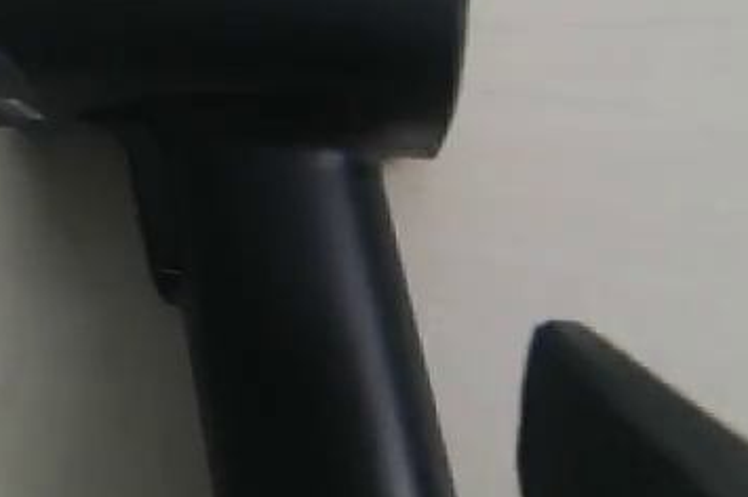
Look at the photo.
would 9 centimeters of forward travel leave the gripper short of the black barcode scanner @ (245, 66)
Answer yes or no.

No

